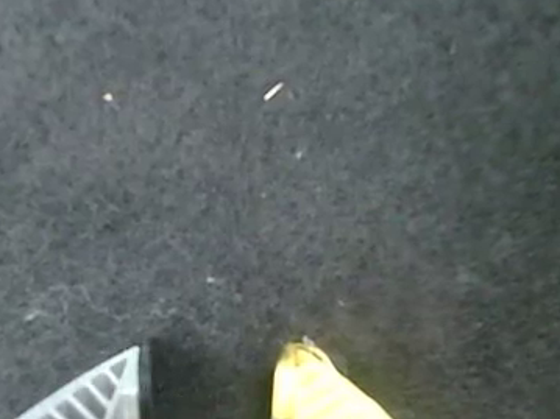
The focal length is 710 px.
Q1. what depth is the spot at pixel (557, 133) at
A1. 11 cm

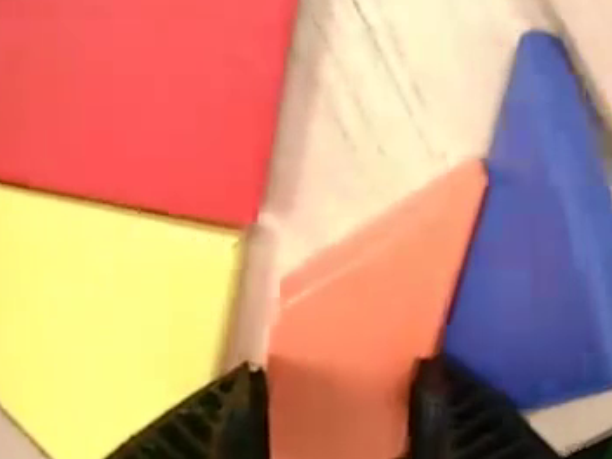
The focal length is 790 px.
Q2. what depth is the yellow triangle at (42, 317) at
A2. 12 cm

